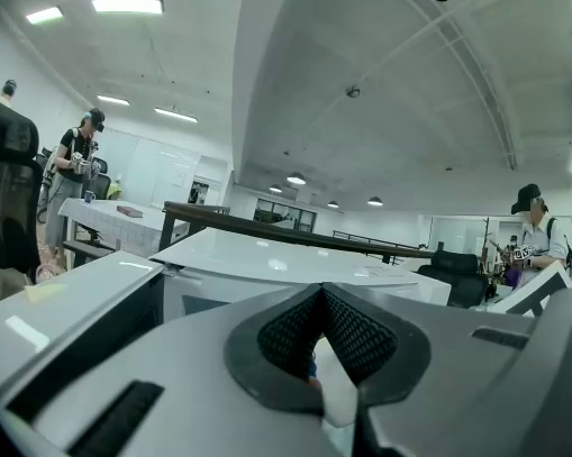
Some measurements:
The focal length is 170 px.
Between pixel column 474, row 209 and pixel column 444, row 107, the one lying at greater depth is pixel column 474, row 209.
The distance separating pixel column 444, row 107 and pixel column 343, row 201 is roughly 4.85 m.
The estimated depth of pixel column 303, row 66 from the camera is 2.00 m.
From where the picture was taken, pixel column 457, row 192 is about 3.59 m away.
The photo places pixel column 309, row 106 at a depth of 2.95 m.
